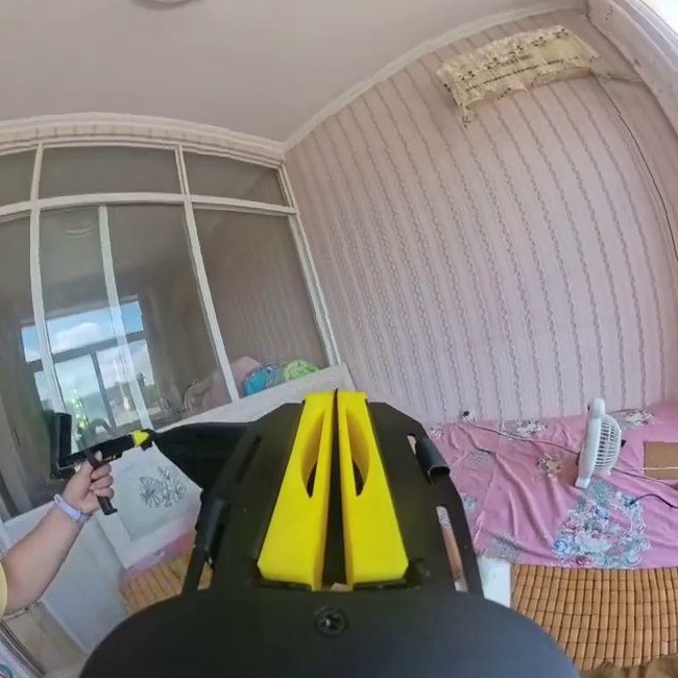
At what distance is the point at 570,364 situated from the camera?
1432mm

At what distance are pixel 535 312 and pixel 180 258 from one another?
223.9 cm

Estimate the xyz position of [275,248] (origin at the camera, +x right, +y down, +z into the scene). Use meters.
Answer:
(-0.520, -0.763, 2.389)

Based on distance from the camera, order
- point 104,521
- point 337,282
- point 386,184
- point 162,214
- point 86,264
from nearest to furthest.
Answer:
point 104,521
point 86,264
point 162,214
point 386,184
point 337,282

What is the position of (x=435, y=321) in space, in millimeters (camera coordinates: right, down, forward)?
(660, -130, 1963)

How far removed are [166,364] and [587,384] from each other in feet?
8.303

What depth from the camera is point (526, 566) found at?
0.577m

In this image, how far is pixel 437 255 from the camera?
1.882 m

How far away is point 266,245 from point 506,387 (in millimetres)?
2078

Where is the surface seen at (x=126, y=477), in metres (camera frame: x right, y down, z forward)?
(-1.075, 0.647, 1.120)

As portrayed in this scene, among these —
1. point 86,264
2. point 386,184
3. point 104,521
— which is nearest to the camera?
point 104,521

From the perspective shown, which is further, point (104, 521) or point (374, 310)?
point (374, 310)

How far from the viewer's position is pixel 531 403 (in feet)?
5.248

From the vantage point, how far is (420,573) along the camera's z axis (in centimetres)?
4.8

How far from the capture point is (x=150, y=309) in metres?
1.562

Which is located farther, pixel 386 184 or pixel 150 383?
pixel 386 184

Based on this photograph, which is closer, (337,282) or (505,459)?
(505,459)

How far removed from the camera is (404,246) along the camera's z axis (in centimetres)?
201.8

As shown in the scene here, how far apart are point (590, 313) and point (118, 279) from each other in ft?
8.983

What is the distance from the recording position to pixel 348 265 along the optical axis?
2.337 meters

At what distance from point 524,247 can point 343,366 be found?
161.6 cm

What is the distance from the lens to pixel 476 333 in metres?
1.795

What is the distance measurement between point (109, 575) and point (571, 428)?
260.8 cm
